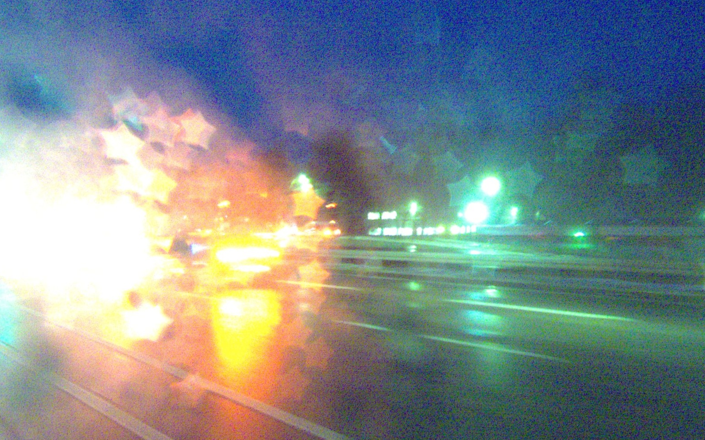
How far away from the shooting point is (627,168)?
39.9 meters

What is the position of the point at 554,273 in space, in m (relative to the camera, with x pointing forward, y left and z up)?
(13.17, -5.81, -1.50)

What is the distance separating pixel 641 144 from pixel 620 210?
5901mm

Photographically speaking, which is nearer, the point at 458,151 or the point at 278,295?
the point at 278,295

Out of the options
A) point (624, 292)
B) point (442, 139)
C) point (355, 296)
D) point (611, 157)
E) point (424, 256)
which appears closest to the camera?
point (355, 296)

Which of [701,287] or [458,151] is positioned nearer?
[701,287]

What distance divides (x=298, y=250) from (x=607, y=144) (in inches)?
1121

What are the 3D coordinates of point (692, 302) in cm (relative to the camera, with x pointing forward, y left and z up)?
(992, -728, -172)

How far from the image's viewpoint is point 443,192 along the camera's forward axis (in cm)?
5647

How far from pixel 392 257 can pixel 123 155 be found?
92.2 feet

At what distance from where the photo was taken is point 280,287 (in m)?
12.2

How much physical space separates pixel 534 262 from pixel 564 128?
1553 cm

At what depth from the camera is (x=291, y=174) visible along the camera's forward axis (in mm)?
44127

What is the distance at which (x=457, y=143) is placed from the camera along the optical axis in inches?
2142

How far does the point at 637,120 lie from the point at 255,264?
120 feet

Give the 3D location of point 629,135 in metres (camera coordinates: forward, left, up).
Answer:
(37.22, -22.27, 6.58)

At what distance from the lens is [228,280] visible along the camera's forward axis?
11.7 meters

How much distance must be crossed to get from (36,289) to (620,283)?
51.9 feet

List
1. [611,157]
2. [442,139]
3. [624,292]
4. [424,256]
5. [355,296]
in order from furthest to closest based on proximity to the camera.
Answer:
[442,139], [611,157], [424,256], [624,292], [355,296]

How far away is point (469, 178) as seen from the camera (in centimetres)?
5620

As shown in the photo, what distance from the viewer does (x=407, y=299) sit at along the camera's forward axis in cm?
1002

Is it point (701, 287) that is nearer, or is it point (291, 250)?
point (701, 287)

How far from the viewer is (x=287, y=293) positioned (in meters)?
10.8
